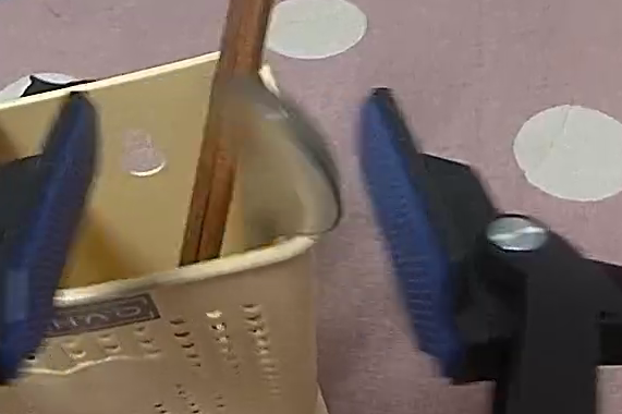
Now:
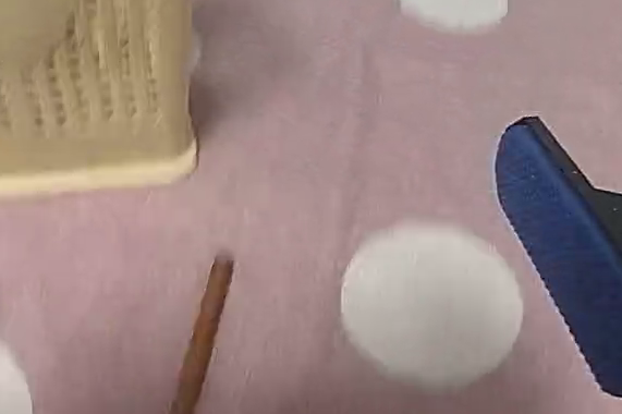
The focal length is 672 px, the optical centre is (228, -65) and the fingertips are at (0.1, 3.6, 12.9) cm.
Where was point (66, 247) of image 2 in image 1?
out of view
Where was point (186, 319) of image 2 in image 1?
out of view
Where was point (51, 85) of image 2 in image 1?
out of view
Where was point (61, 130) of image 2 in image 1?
out of view
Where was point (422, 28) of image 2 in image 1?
[553, 207]
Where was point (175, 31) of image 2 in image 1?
[296, 356]
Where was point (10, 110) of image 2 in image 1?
out of view
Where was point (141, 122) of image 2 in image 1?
out of view
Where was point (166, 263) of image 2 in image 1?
out of view
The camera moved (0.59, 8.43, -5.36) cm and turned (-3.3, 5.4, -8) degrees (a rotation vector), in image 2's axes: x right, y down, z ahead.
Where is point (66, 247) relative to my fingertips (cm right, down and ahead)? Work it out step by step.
In image 1: out of view, so can't triangulate
Depth by eye ≈ 23.8 cm
Right of the camera ≈ -6.3 cm
Down from the camera ≈ 12.3 cm
Offset = (right, down, depth) − fingertips = (-6.3, 12.3, 23.8) − (0.1, 3.6, 12.9) = (-6.4, 8.7, 10.9) cm
Between the fingers? no
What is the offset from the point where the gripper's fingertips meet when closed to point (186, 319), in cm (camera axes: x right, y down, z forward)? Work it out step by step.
In image 1: out of view, so can't triangulate
Depth by eye ≈ 21.3 cm
Right of the camera ≈ -1.5 cm
Down from the camera ≈ 13.9 cm
Offset = (right, down, depth) − fingertips = (-1.5, 13.9, 21.3) − (0.1, 3.6, 12.9) = (-1.6, 10.3, 8.4) cm
Between the fingers? no
